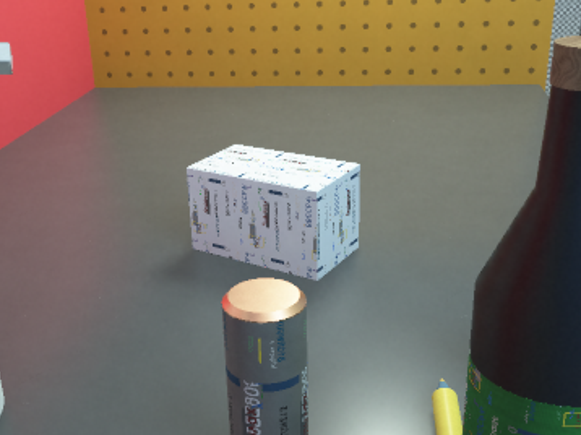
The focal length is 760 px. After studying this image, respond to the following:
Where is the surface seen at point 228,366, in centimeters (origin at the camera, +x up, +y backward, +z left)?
(-9.4, -48.0, 4.0)

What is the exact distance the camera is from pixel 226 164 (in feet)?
2.70

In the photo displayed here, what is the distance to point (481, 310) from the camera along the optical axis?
14.10 inches

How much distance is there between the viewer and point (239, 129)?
4.289 feet

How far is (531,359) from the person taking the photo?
33.9 centimetres

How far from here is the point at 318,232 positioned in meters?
0.76

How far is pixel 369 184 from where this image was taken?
3.409ft

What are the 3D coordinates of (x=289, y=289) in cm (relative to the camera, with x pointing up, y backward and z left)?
(-4.5, -47.9, 0.1)

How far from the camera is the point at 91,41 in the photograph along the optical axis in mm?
1608

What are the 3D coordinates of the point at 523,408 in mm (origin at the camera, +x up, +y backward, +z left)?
(-86, -350, -104)

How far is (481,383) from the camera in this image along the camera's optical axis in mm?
367

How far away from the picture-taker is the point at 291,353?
46.6 centimetres
